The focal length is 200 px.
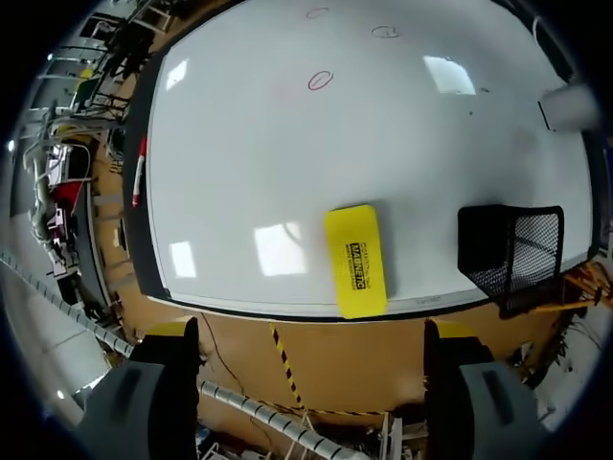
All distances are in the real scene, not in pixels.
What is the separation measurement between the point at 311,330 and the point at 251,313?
3.308ft

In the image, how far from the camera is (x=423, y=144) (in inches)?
6.67

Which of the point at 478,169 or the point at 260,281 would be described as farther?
the point at 260,281

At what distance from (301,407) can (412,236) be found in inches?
77.48

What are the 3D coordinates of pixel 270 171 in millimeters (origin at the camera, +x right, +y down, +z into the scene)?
(-46, -72, 218)

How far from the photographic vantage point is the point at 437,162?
169 mm

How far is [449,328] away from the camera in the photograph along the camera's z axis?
71mm

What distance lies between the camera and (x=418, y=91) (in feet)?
0.518

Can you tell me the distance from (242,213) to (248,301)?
11.9cm

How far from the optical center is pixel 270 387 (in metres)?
1.386

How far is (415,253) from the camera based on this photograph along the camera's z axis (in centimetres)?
19.0

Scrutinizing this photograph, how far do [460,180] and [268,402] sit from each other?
2235 mm

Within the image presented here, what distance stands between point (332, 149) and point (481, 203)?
0.574 ft

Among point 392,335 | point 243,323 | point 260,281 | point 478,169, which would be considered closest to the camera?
point 478,169

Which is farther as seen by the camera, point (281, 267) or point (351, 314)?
point (281, 267)

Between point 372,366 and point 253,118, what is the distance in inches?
55.74

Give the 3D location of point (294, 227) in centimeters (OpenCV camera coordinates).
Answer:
(-1.9, -0.8, 22.0)

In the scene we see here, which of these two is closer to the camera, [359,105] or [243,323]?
[359,105]

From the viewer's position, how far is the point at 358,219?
0.574ft

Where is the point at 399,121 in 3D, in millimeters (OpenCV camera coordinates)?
(92, -118, 172)

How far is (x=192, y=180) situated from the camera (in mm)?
251

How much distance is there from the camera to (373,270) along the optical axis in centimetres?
17.8

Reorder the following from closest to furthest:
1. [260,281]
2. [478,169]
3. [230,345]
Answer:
1. [478,169]
2. [260,281]
3. [230,345]
